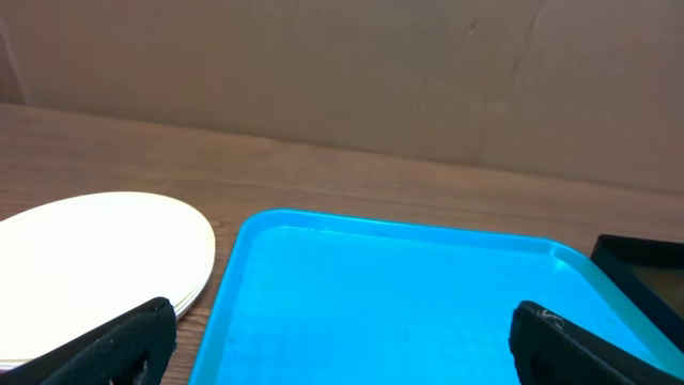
So is the tray at (364, 301) closer to the fingertips, or the white plate at (105, 250)?
Answer: The answer is the tray.
